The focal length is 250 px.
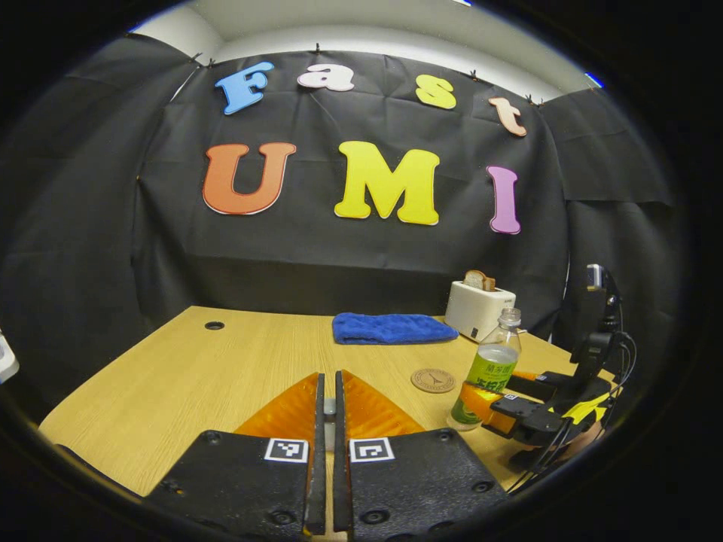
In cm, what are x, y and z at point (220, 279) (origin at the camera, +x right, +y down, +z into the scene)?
(-42.6, 2.9, 64.0)

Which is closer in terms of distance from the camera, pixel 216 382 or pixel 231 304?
pixel 216 382

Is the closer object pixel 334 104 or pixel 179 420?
pixel 179 420

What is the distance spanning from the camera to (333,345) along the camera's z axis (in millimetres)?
533

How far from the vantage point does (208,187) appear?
614mm

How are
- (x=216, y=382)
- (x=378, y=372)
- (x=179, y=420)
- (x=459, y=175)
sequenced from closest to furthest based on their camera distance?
(x=179, y=420) → (x=216, y=382) → (x=378, y=372) → (x=459, y=175)

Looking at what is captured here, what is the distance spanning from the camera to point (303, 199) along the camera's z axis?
67.9 cm

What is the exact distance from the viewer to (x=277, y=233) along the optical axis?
66.3cm

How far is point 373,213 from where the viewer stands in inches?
28.12

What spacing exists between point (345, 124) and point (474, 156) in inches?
19.36

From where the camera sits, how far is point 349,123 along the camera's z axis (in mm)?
684

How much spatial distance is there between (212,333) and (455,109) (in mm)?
1246

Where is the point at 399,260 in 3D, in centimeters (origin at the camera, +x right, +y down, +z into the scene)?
(11.6, -3.8, 72.6)

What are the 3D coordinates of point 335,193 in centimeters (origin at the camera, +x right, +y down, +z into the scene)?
(-7.4, -26.7, 69.6)

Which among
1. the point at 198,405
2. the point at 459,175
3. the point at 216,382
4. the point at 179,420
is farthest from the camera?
the point at 459,175

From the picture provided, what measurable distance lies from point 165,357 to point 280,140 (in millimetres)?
782

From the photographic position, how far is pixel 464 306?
2.115 ft

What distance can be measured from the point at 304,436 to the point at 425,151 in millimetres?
889

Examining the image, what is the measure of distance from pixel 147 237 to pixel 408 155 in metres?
0.935

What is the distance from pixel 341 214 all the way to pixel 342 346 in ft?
1.388

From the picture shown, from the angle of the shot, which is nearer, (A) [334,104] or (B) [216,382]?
(B) [216,382]

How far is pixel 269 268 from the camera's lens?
0.660 m

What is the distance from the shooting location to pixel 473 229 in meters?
0.761
